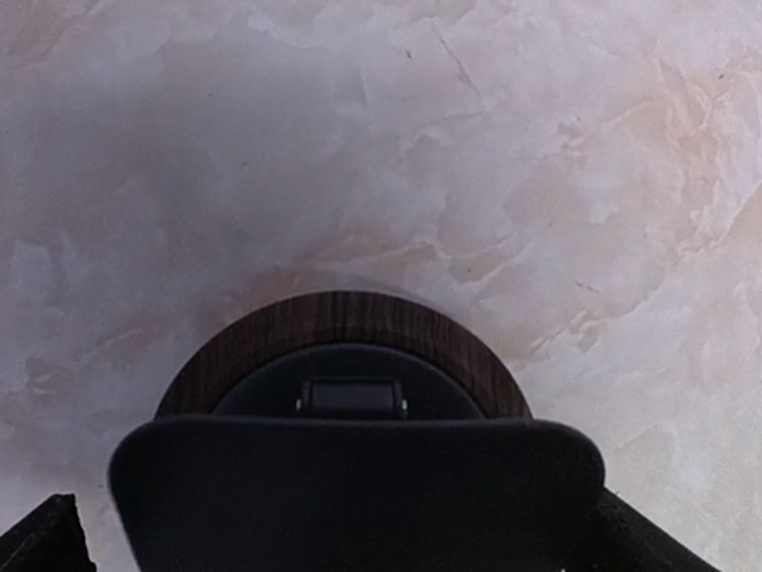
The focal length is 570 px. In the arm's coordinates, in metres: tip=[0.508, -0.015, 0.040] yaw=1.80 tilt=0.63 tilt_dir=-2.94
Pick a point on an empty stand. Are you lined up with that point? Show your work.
Empty stand: at (350, 521)
Spot straight below the gripper: (326, 529)
Gap right in the picture ≈ 0.003 m
Gap up in the picture ≈ 0.010 m
Picture right, in the arm's axes = (cos(yaw), sin(yaw)) = (cos(1.80), sin(1.80)) = (-0.227, 0.974)
Picture up, in the arm's axes = (-sin(yaw), cos(yaw)) = (-0.974, -0.227)
Move = gap right × picture right + gap up × picture up = 0.003 × (-0.227, 0.974) + 0.010 × (-0.974, -0.227) = (-0.010, 0.001) m
Goal = tip + move = (0.508, -0.015) + (-0.010, 0.001) = (0.498, -0.014) m
Distance to move = √((-0.010)² + 0.001²) = 0.010 m
Lined up (within 0.02 m)? 0.010 < 0.02, so yes
